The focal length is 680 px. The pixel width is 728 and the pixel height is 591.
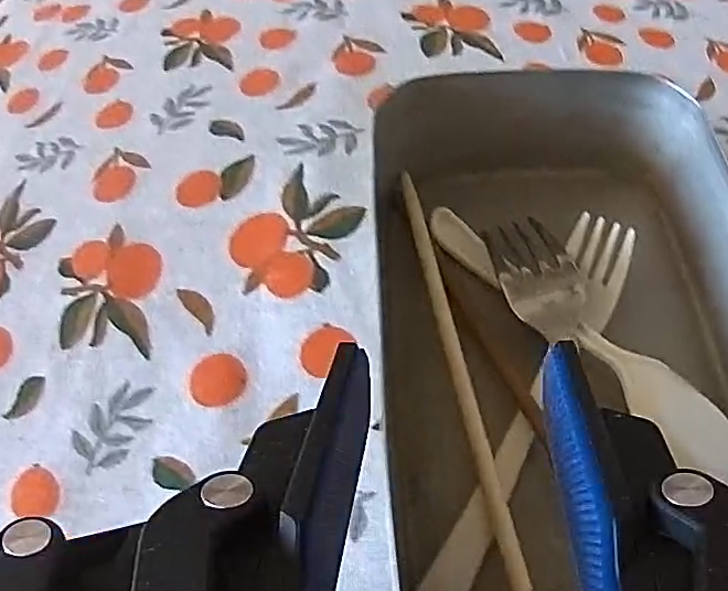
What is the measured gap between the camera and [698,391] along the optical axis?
201mm

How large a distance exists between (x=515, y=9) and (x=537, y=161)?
13.4 centimetres

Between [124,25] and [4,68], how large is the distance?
8.1 centimetres

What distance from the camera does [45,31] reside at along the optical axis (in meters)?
0.375

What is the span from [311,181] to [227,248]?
0.155 feet

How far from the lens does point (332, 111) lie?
310 millimetres

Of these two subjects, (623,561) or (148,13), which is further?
(148,13)

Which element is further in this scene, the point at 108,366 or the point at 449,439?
the point at 108,366

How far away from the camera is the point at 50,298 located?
26.0 cm

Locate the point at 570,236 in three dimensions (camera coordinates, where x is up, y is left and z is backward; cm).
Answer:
(2.0, -7.3, -23.3)

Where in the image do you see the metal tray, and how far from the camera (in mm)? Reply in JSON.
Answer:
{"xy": [688, 259], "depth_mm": 243}

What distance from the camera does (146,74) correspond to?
0.338 m

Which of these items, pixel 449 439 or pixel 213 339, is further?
pixel 213 339

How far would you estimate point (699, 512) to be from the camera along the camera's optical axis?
0.073 metres

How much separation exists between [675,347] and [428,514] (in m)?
0.107

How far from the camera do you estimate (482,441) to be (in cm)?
21.0

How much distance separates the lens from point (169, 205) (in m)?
0.284

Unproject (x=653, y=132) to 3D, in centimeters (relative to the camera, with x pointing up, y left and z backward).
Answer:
(6.3, -11.4, -24.6)
